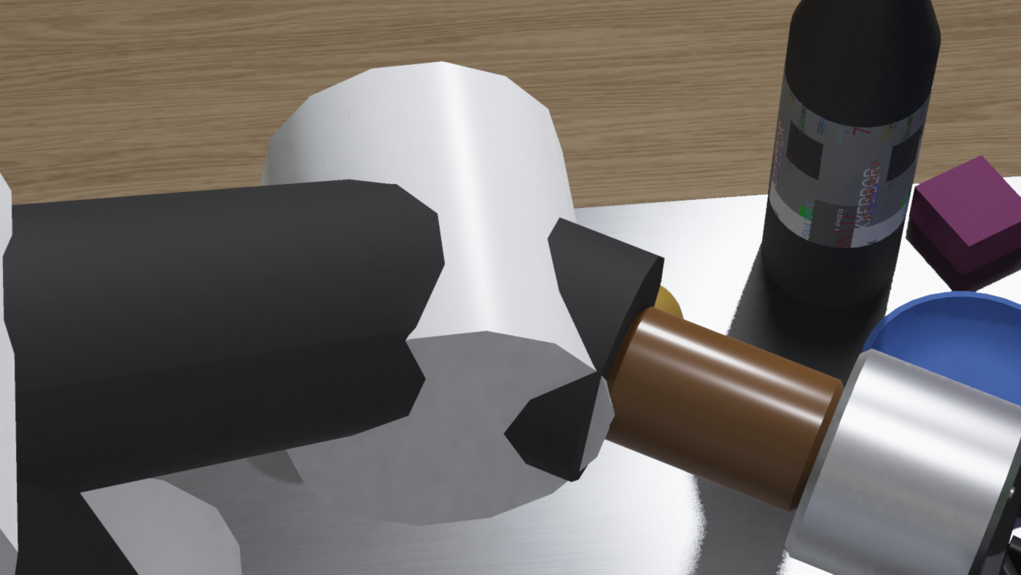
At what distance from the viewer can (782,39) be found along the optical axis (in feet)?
7.195

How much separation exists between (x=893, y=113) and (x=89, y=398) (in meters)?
0.427

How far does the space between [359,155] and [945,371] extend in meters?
0.332

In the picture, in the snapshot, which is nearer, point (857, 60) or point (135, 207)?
point (135, 207)

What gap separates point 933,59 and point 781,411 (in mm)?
225

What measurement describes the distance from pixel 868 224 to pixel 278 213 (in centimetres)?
35.7

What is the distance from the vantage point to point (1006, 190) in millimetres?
1112

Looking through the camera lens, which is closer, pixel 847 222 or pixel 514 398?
pixel 514 398

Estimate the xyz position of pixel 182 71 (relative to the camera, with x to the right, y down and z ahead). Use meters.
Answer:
(-0.280, -0.185, 2.165)

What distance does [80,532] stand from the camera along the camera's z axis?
0.715 m

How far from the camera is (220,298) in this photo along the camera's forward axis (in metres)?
0.726

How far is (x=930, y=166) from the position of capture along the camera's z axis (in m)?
2.103

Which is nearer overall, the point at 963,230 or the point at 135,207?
the point at 135,207

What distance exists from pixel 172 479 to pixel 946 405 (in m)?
0.355

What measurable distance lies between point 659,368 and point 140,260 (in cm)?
20.3

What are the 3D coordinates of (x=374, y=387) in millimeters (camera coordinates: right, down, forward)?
(-43, 31, 792)

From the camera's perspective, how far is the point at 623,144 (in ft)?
6.940

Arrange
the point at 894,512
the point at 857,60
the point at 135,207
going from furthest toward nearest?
the point at 857,60, the point at 894,512, the point at 135,207

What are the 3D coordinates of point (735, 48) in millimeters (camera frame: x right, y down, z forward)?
(194, -206, 2186)

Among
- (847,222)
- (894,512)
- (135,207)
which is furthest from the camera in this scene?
(847,222)

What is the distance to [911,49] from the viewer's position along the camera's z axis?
0.985 meters

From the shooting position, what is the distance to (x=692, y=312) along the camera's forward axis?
3.590 ft

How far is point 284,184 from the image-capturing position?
2.676ft
